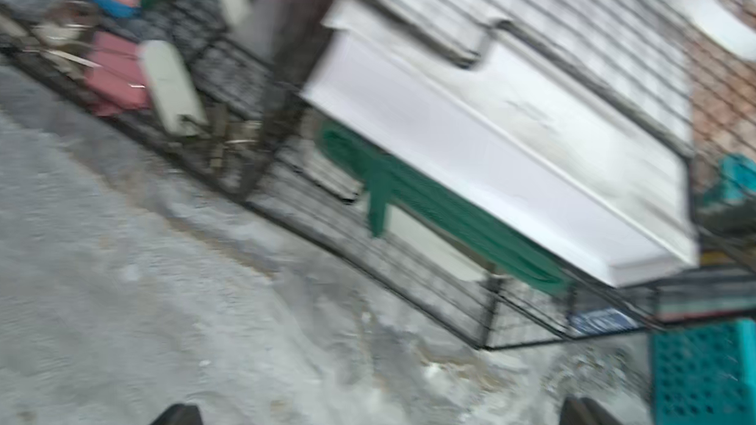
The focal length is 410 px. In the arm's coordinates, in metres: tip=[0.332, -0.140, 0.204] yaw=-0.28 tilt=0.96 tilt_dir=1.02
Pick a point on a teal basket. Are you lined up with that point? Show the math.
Teal basket: pixel (714, 416)
Going straight down, the gripper lands at: (270, 396)
Error right in the picture ≈ 0.312 m
Error up in the picture ≈ -0.012 m
Picture right, in the arm's axes = (cos(yaw), sin(yaw)) = (cos(-0.28), sin(-0.28)) = (0.961, -0.276)
Picture up, in the arm's axes = (-sin(yaw), cos(yaw)) = (0.276, 0.961)
Move = error right × picture right + error up × picture up = 0.312 × (0.961, -0.276) + (-0.012) × (0.276, 0.961) = (0.297, -0.098) m
Goal = tip + move = (0.332, -0.140) + (0.297, -0.098) = (0.629, -0.238) m
Distance to move = √(0.297² + (-0.098)²) = 0.313 m
Lined up (within 0.02 m)? 0.313 ≥ 0.02, so no
